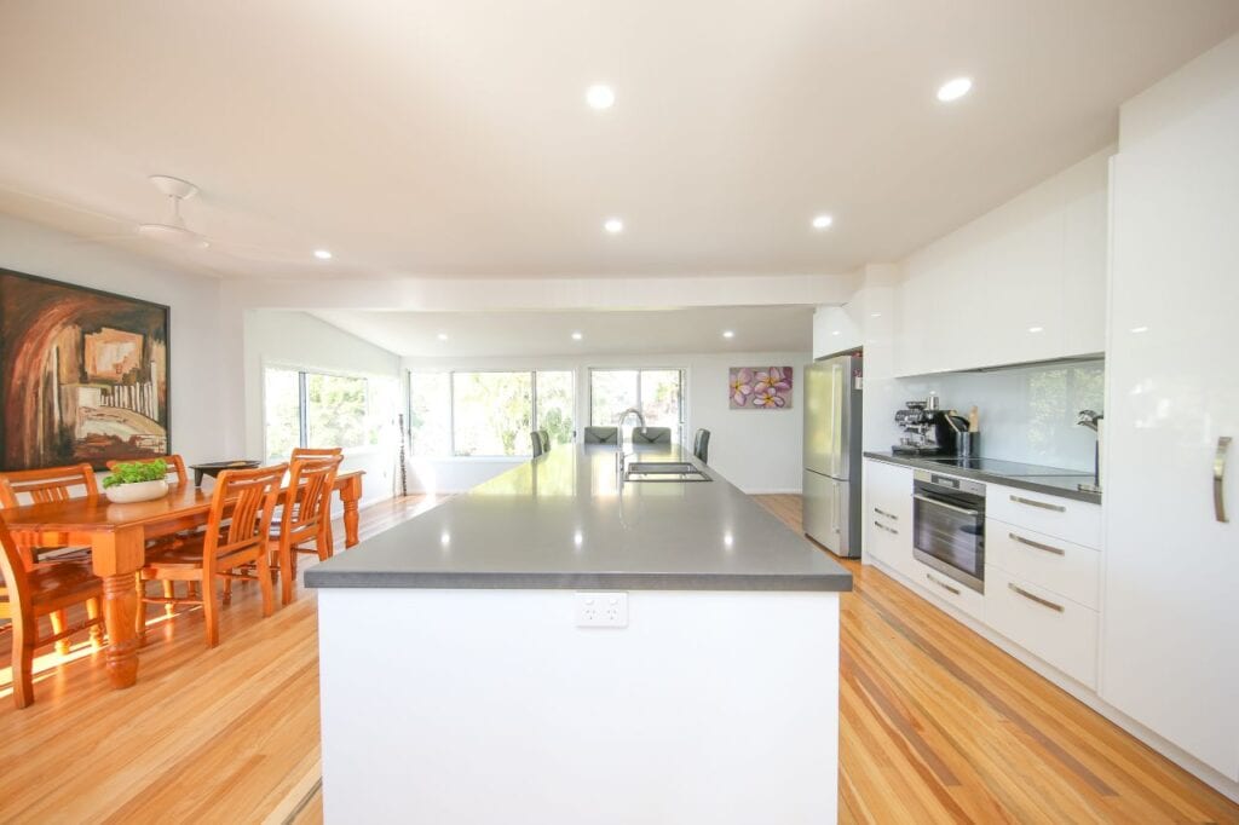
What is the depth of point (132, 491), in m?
2.355
